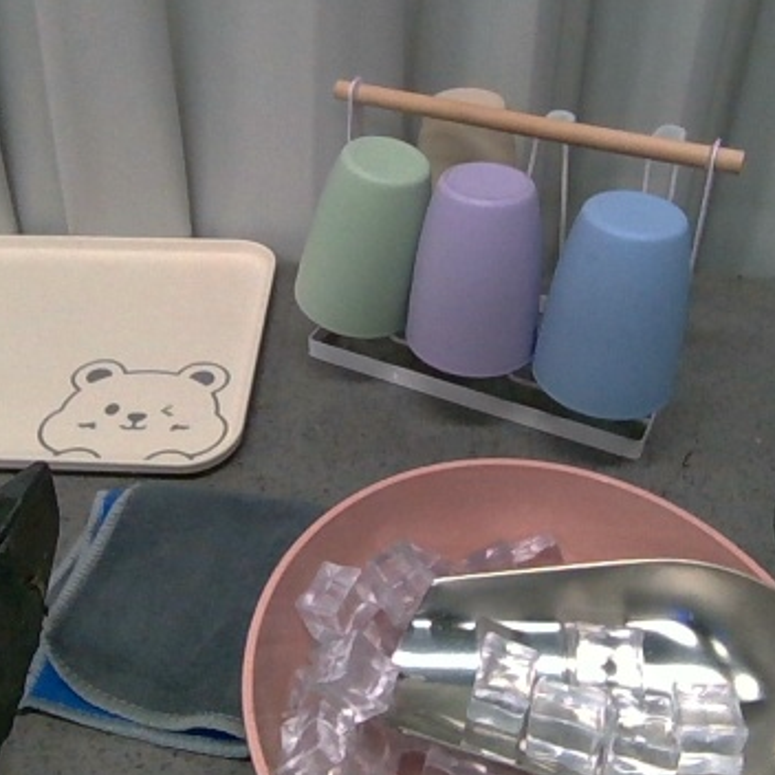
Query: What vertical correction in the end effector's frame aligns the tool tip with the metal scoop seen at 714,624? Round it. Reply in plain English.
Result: The TCP, moving up or down in the gripper's own frame to center on the metal scoop seen at 714,624, needs to go 18 centimeters down.
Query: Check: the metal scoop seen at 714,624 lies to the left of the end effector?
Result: no
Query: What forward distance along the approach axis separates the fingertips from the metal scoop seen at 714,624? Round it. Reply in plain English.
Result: Along the tool axis, the metal scoop seen at 714,624 sits beyond the tool tip by 13 centimeters.
